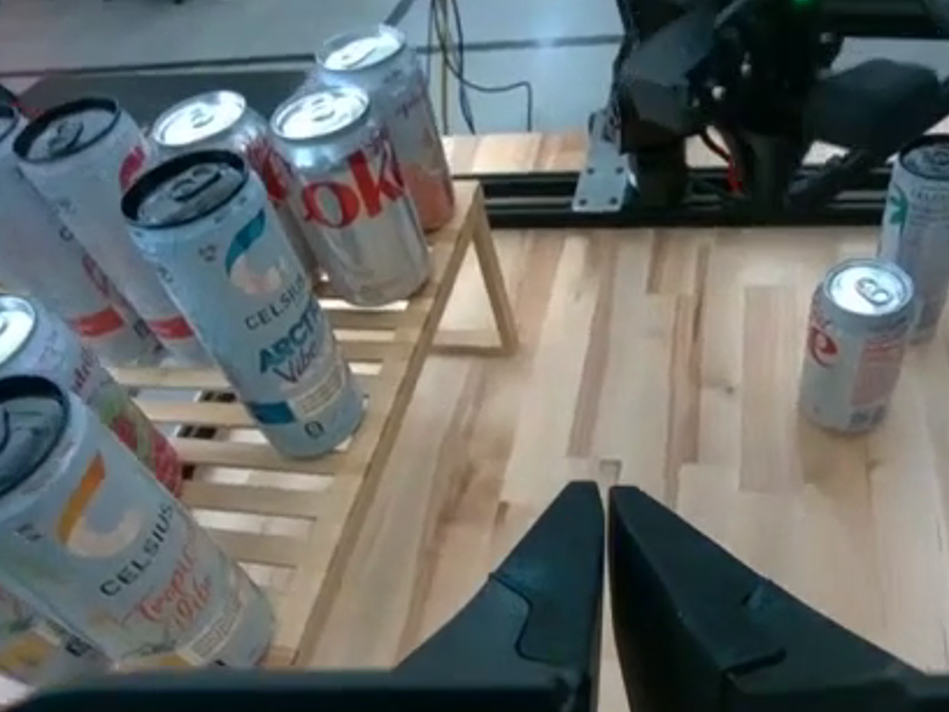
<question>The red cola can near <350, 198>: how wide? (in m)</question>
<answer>0.061 meters</answer>
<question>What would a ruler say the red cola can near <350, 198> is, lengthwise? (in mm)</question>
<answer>124 millimeters</answer>
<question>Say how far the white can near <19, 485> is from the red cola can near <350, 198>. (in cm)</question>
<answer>23.8 centimeters</answer>
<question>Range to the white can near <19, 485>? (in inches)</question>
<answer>8.6 inches</answer>
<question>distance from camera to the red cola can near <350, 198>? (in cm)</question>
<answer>41.0 centimeters</answer>
